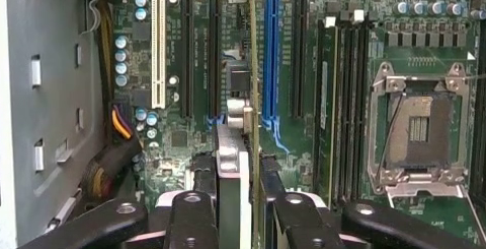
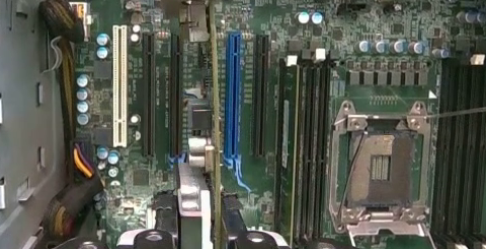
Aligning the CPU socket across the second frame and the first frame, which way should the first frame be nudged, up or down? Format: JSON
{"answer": "down"}
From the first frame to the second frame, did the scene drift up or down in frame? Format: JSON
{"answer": "down"}
